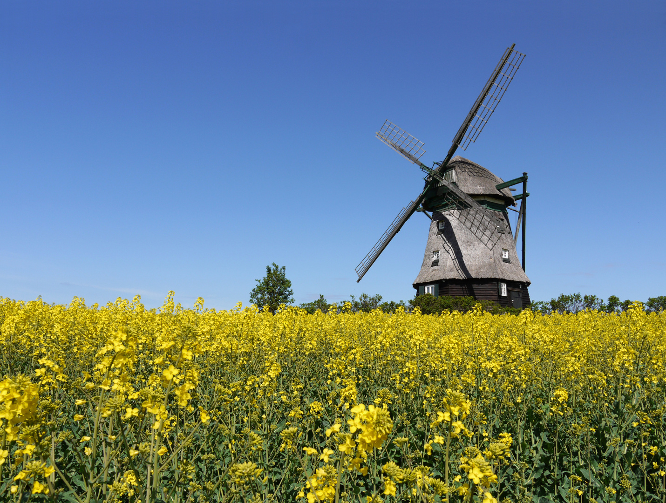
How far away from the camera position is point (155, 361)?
2701 millimetres

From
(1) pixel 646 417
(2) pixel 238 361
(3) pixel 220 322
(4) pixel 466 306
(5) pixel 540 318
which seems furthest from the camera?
(4) pixel 466 306

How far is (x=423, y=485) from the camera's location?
2.85 metres

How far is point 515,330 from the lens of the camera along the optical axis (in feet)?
38.0

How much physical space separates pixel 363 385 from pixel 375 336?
3.19 meters

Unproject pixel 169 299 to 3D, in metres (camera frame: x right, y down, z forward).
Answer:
(-4.74, 1.40, 11.38)

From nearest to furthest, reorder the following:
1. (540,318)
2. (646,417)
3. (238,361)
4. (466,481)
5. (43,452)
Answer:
(43,452), (466,481), (646,417), (238,361), (540,318)

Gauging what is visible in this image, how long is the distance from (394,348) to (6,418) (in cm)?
665

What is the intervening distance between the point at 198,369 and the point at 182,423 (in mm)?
806

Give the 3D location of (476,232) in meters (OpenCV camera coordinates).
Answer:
(11.69, -1.54, 31.97)

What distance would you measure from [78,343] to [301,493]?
6314mm

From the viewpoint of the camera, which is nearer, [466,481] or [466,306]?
[466,481]

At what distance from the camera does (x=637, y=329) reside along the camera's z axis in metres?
9.34

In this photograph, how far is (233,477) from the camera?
278 centimetres

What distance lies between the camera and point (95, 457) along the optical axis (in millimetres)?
2506

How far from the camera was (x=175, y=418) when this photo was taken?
432cm

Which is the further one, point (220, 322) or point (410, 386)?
point (220, 322)

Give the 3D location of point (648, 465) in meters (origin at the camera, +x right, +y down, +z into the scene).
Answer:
(3.83, 2.60, 4.76)

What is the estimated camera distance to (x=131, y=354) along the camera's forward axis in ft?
9.64

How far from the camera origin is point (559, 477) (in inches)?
177

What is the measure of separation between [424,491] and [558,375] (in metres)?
5.42

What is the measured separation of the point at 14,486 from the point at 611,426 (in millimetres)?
6434

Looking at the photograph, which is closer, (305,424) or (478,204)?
(305,424)
